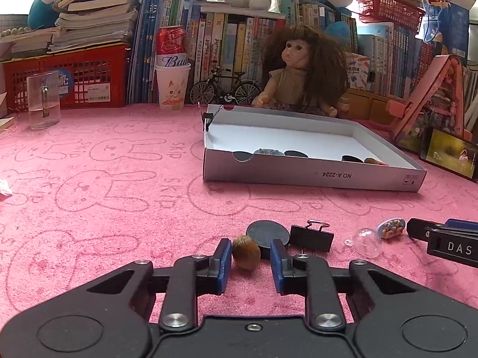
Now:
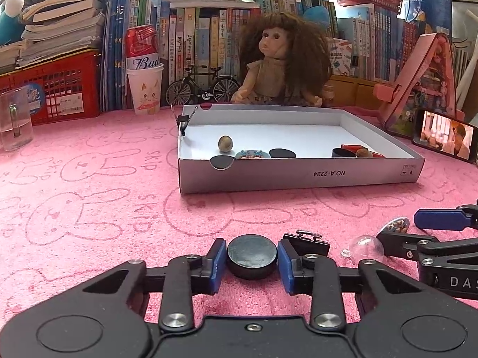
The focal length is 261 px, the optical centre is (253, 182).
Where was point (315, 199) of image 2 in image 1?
[322, 196]
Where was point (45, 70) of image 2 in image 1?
[75, 58]
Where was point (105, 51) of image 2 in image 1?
[136, 46]
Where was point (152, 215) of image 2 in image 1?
[176, 195]
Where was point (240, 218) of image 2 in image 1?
[255, 204]
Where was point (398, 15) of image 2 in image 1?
[417, 35]
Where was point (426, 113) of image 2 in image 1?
[435, 131]
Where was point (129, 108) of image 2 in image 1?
[154, 102]
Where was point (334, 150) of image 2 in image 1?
[343, 156]
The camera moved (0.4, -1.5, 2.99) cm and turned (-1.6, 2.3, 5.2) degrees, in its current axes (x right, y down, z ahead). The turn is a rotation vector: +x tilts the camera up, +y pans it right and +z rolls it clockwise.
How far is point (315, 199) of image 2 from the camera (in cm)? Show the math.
Match in image 1: (322, 196)
Lens distortion: small
With the camera's turn undone = (322, 196) rotated by (1.6, -2.3, -5.2) degrees = (312, 183)
Disparity in y = 183 - 199 = -16 px
Pixels from centre = 183 - 182 = 1 px
Depth = (focal length × move down - pixels from centre × move ahead) / disparity = (261 × (-1.5) - 1 × 2.99) / (-16) = (-391.5 - 2.99) / (-16) = -394.49 / (-16) = 24.7 cm
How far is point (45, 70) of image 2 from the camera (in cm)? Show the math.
Match in image 1: (75, 58)
Lens distortion: too large to triangulate
Estimated depth ≈ 39.3 cm
